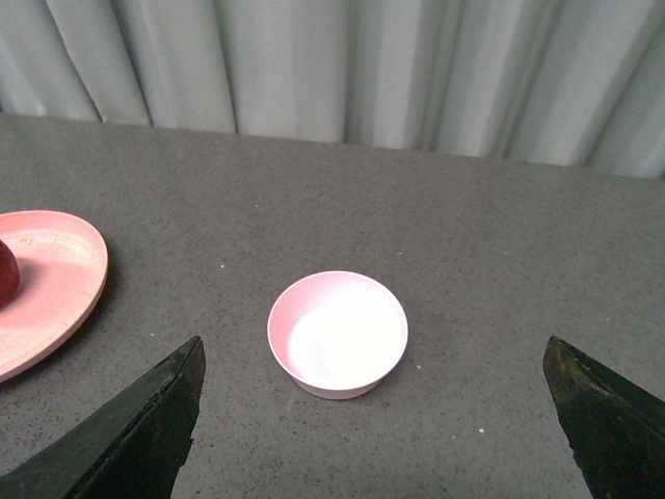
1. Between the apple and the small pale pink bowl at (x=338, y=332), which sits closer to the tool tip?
That would be the small pale pink bowl.
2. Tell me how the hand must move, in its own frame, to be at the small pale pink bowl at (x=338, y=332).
It's 0.2 inches to the left, 7.7 inches down and 9.2 inches forward in the gripper's frame.
